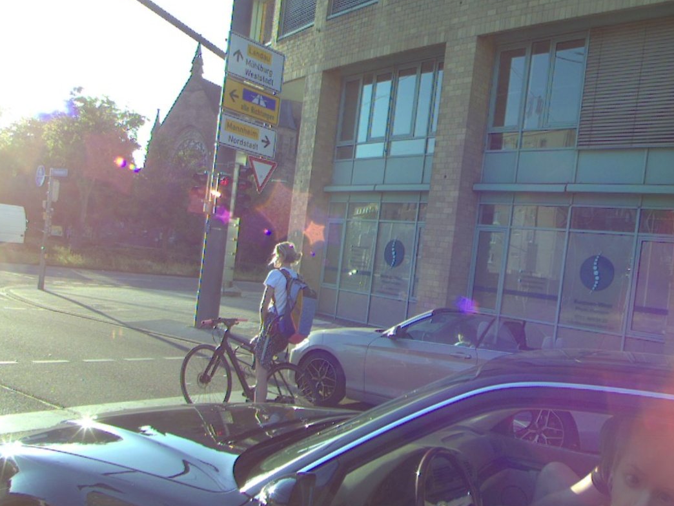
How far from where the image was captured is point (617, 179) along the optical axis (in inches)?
495

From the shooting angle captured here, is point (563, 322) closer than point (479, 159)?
Yes

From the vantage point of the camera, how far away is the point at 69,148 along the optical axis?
49.4 metres

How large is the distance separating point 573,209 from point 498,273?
2.16m

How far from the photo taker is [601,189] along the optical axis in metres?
12.5

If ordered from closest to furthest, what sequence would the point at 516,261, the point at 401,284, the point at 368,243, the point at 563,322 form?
the point at 563,322 → the point at 516,261 → the point at 401,284 → the point at 368,243

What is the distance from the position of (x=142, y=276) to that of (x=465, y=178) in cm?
2295

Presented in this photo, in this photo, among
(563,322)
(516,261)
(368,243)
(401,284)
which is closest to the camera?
(563,322)

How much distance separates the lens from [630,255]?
40.4ft

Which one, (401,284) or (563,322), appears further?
(401,284)

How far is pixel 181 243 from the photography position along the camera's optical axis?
80.5m

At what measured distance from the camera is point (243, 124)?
44.7 feet

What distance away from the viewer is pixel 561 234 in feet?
43.6

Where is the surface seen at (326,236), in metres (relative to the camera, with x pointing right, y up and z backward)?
(-0.29, 0.45, -18.87)

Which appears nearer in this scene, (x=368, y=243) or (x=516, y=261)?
(x=516, y=261)

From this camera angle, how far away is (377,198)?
17.3 metres

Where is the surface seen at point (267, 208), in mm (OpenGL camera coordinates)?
(-6991, 4334, -65248)

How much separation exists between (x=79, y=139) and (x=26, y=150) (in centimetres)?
1832

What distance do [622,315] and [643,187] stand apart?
2.39 m

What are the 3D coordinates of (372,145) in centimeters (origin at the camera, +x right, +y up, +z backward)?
(102, 288, -1787)

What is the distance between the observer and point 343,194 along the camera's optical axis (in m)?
18.5

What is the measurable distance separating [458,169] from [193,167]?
44.4 m

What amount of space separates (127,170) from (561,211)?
5348 centimetres
